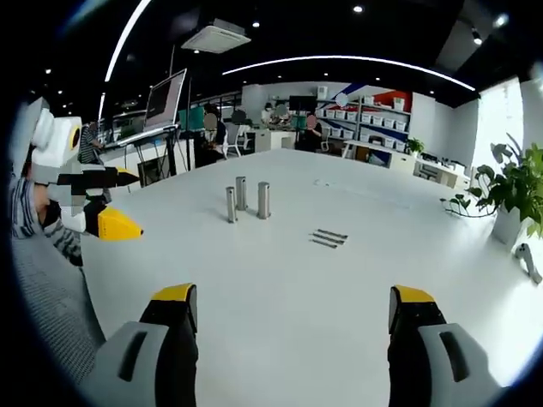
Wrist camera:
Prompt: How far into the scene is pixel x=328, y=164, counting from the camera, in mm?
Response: Estimated at 788 millimeters.

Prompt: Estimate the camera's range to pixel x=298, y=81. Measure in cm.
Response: I'd estimate 488.4 centimeters.

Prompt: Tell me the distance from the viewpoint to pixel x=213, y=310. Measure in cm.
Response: The camera is 15.3 centimeters from pixel x=213, y=310.

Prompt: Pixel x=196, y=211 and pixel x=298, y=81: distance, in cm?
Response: 613.4 centimeters or so.

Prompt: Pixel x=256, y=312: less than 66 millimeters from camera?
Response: no

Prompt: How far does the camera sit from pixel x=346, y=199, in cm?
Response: 42.6 centimeters.

